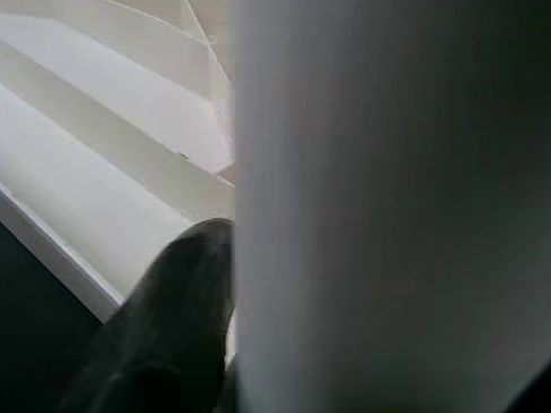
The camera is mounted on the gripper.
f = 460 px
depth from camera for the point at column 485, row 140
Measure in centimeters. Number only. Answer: 7.4
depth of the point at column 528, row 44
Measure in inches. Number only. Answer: 2.9
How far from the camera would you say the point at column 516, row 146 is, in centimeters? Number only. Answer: 7.7
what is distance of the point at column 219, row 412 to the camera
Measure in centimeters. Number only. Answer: 7.1
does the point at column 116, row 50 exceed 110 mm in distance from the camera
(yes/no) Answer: yes
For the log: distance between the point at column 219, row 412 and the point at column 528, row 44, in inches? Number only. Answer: 3.0
